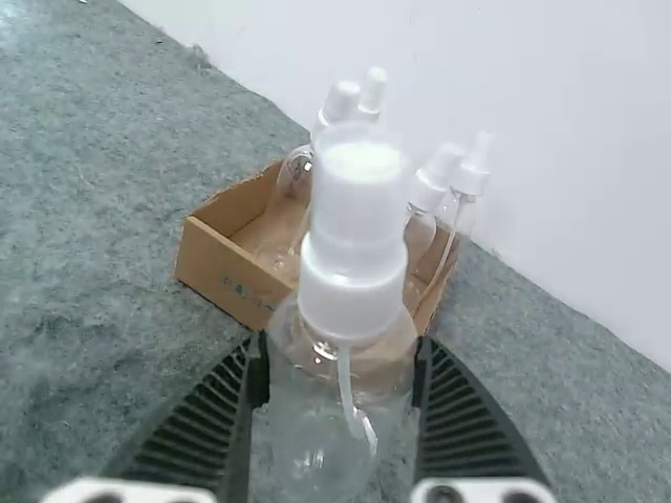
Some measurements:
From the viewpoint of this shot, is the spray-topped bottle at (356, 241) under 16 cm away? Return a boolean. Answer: true
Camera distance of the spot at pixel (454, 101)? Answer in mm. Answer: Around 457 mm.
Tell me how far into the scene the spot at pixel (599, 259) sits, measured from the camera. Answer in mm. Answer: 446 mm from the camera.
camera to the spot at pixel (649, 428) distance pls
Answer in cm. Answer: About 37.7 cm.
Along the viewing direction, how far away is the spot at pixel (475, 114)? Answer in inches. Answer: I'd estimate 17.8 in.
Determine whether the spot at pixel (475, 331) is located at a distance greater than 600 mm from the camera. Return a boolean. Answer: false
